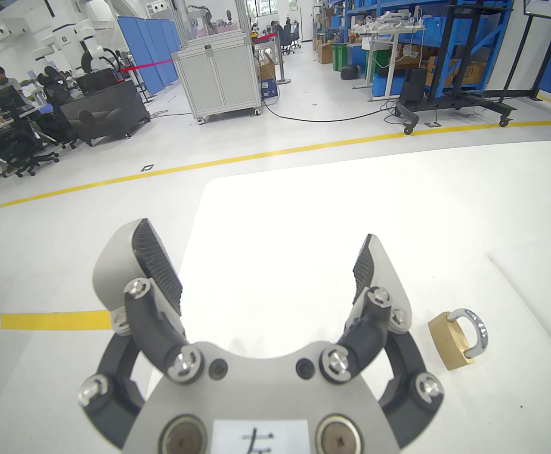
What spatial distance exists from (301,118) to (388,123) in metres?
0.977

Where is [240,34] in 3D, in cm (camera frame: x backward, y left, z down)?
(-222.4, 31.9, -220.5)

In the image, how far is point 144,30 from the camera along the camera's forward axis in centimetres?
519.6

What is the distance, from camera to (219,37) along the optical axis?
2.254m

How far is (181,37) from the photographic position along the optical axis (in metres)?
2.270

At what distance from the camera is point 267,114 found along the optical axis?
2790 mm

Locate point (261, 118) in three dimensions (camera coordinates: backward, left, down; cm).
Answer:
(-271.4, 8.5, -146.8)

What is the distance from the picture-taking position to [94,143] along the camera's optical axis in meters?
3.237

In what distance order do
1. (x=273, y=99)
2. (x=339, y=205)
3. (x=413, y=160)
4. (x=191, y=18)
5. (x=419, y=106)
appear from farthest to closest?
(x=273, y=99), (x=191, y=18), (x=419, y=106), (x=413, y=160), (x=339, y=205)

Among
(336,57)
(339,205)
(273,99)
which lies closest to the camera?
(339,205)

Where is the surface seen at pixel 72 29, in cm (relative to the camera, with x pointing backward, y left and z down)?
(-240.5, 266.1, -270.5)

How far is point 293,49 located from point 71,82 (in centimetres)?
644.1

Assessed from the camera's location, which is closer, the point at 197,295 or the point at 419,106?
the point at 197,295

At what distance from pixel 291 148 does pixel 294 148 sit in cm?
3.0

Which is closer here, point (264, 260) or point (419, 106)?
point (264, 260)

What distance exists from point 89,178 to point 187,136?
4.138ft

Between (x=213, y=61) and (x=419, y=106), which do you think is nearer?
(x=419, y=106)

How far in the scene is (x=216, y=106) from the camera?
280.9 cm

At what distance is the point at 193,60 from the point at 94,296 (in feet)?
9.012

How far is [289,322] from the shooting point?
23.7 cm

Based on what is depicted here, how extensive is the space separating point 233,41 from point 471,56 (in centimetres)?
262.3

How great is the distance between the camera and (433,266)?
252mm

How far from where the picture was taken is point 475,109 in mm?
2053
